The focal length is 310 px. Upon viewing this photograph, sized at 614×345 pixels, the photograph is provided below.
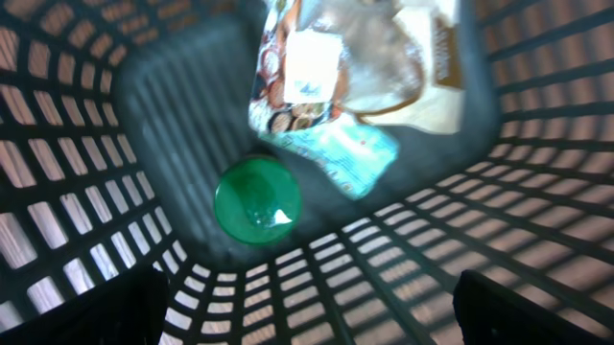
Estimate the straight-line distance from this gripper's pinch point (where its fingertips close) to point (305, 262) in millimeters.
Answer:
191

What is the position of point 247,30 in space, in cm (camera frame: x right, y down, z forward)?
(-5.8, -13.6, 29.5)

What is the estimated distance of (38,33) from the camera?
0.187 m

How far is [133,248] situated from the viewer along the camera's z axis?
0.225 meters

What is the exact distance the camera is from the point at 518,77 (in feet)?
0.963

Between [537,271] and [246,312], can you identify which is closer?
[537,271]

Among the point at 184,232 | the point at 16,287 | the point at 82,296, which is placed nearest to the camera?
the point at 82,296

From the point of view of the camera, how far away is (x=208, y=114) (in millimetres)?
300

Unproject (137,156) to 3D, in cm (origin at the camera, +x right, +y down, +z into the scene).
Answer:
(-15.4, -1.5, 27.9)

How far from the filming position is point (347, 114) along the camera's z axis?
27.1cm

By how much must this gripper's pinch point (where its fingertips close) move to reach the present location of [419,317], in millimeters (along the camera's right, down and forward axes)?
(64, 49, 81)

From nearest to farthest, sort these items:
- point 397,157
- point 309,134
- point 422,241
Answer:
point 422,241, point 309,134, point 397,157

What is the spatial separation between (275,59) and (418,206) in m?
0.182

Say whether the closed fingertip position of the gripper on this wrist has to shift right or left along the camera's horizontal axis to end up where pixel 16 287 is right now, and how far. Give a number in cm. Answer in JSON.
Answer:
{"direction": "left", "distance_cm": 12.7}

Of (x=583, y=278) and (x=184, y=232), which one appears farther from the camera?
(x=184, y=232)

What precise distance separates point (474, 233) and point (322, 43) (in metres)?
0.178

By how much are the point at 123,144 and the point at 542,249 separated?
1.043 ft

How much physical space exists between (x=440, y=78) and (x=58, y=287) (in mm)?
319

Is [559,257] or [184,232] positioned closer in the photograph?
[559,257]

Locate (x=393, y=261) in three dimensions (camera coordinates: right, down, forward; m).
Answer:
(0.064, 0.066, 0.232)

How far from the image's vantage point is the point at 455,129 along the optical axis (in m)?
0.326

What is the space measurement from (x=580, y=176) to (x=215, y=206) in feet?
0.897

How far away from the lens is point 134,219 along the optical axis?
0.240m

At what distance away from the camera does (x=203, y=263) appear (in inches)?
11.98

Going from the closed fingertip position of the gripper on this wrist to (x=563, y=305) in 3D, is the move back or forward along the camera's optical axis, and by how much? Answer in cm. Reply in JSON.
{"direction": "forward", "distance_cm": 5.3}

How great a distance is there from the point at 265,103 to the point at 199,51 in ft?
0.365

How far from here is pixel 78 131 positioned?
216 mm
